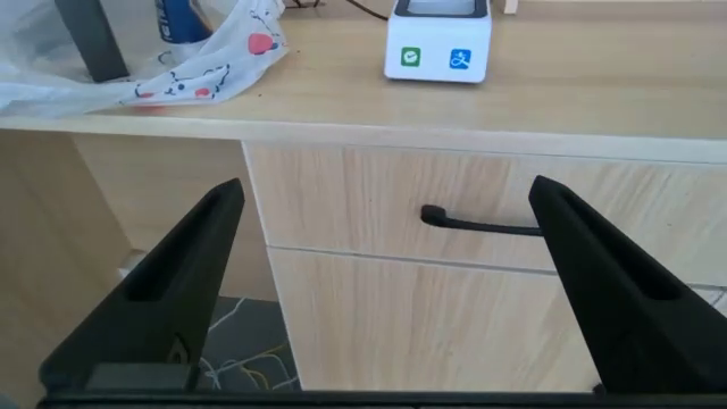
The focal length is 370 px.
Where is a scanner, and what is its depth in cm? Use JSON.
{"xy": [439, 48], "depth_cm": 34.1}
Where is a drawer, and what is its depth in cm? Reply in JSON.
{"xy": [477, 222], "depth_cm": 35.4}
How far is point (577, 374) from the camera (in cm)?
53.2
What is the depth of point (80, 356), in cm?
6.2
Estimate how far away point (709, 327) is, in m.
0.069
